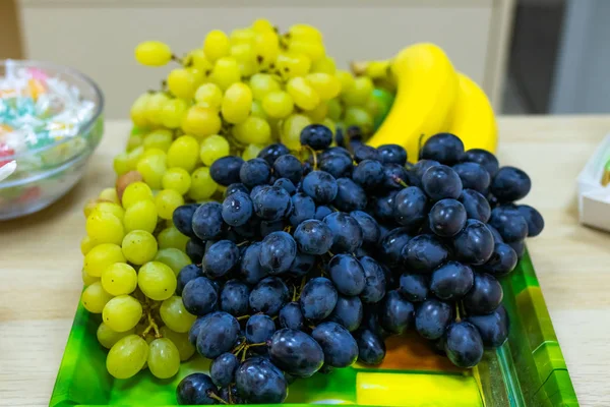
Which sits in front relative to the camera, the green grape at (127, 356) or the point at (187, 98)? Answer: The green grape at (127, 356)
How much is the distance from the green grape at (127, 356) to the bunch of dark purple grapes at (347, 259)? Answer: Around 11.6 centimeters
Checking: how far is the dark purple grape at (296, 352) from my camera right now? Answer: Around 42.2 centimeters
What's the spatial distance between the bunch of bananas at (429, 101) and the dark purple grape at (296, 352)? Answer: Around 21.9 centimeters
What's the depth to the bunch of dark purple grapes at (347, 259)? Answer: Around 44.6 centimeters
